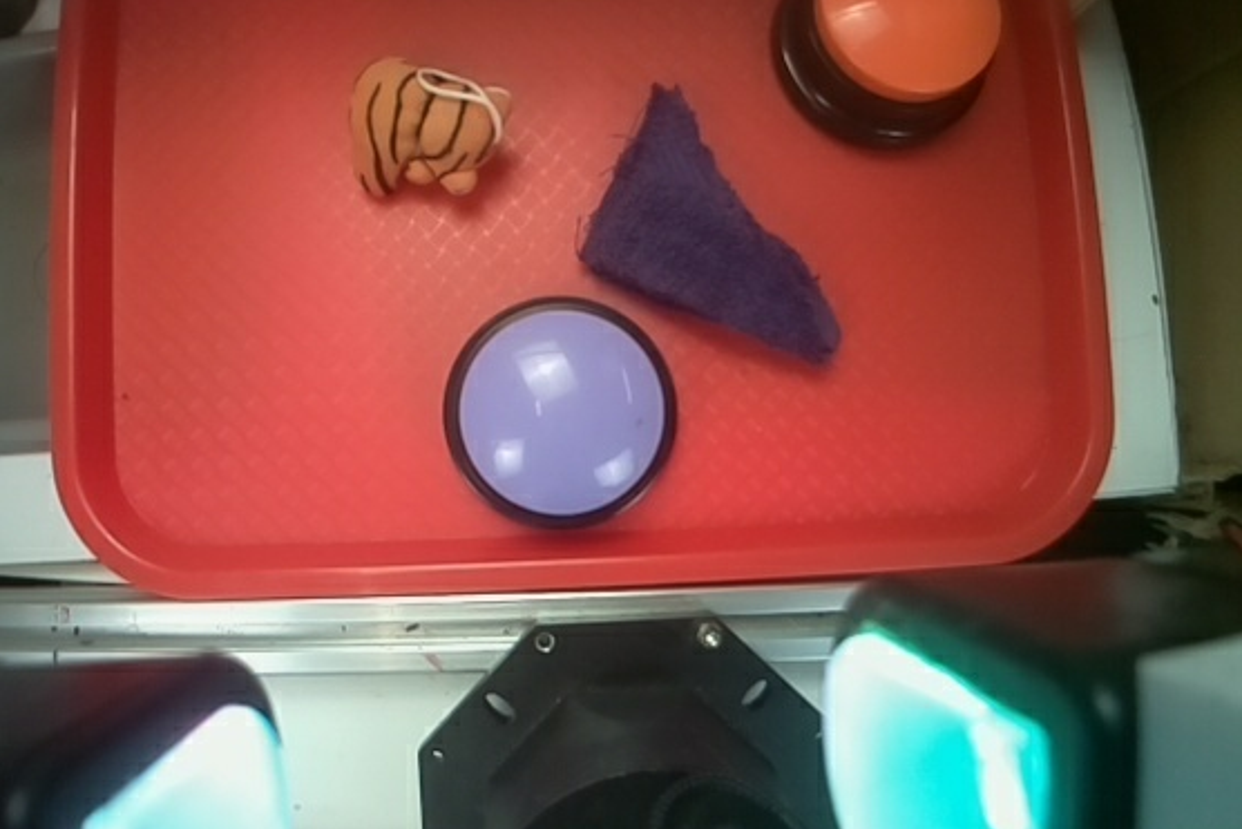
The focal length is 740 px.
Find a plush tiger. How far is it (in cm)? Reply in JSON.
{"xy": [427, 121], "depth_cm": 27.2}
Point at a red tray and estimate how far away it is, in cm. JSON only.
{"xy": [157, 492], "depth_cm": 29.3}
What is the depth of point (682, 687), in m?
0.267
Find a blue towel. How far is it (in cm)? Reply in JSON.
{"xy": [707, 235], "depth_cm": 28.4}
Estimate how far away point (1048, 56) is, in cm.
28.2
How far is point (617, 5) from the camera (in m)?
0.296
